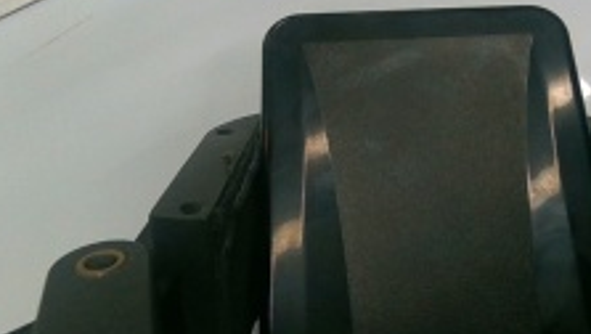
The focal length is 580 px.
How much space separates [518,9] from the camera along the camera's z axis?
3.27 inches

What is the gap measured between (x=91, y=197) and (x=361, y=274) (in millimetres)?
68

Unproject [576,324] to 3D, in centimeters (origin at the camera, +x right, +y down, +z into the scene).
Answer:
(3.5, 2.0, 6.8)

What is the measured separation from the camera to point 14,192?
0.398ft

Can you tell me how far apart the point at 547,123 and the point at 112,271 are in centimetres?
5.9

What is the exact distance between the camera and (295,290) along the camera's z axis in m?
0.073

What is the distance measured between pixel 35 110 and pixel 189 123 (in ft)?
0.108

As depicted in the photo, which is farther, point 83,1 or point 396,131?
point 83,1

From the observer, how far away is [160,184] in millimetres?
118

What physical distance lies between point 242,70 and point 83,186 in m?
0.040

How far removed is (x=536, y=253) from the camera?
72 millimetres

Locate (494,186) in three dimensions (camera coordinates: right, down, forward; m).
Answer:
(0.027, 0.003, 0.075)

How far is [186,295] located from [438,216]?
3.3 centimetres

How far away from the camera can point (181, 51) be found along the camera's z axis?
0.127m

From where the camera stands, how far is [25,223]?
11.9cm

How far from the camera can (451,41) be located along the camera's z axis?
82 millimetres

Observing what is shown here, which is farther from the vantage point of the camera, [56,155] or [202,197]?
[56,155]

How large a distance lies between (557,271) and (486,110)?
0.024 m

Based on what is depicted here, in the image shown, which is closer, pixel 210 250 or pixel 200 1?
pixel 210 250

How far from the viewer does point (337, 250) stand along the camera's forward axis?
0.074m

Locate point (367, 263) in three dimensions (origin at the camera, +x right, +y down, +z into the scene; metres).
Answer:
(0.009, 0.012, 0.073)
